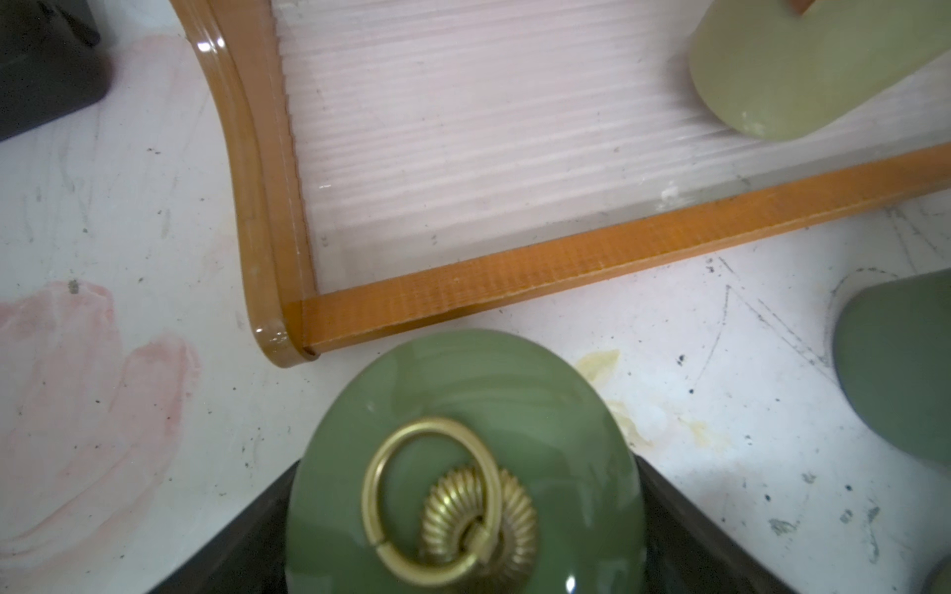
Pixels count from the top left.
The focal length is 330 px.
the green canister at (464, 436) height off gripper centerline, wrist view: up by 3.9 cm
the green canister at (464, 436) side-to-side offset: left by 0.1 cm
